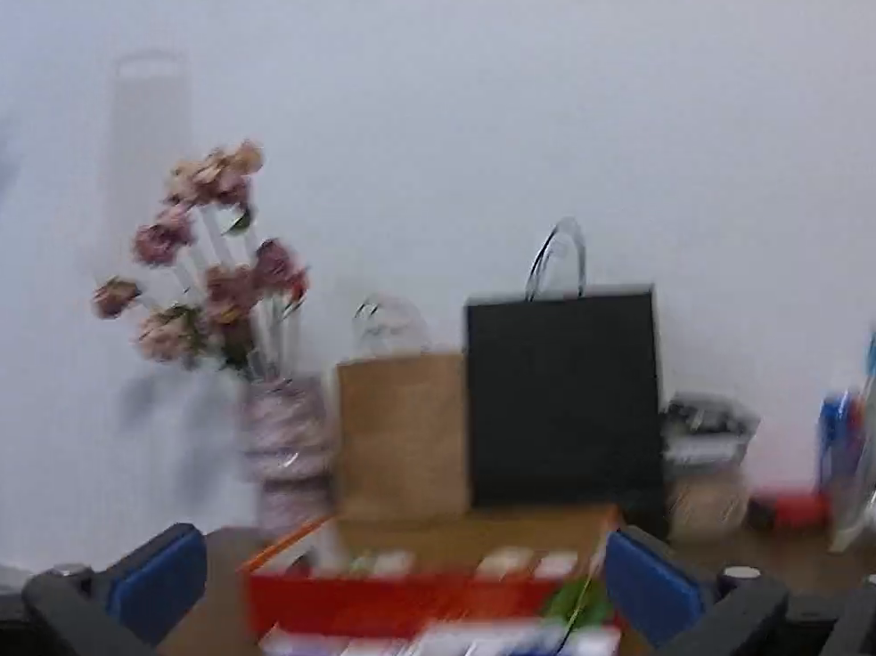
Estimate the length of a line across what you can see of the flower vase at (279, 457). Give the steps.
Physical size ≈ 12.6 cm
Endpoints: (247, 461), (332, 451)
Apparent size = √((332 - 247)² + (461 - 451)²) = 86 px
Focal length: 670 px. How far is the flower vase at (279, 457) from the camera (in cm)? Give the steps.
Distance from the camera = focal length · physical size / apparent size = 670 · 12.6 / 86 = 98.2 cm
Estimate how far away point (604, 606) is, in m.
0.484
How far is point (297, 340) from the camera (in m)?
1.055
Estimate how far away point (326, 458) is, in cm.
97.0
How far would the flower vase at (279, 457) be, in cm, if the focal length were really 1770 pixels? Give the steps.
Distance from the camera = focal length · physical size / apparent size = 1770 · 12.6 / 86 = 259.3 cm
